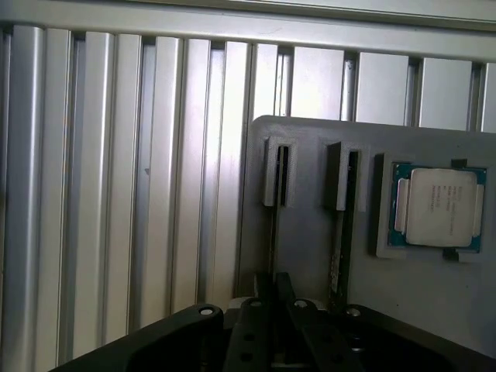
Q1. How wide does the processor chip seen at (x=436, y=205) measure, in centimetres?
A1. 5.1 centimetres

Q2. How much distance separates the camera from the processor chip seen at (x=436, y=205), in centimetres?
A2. 16.3 centimetres

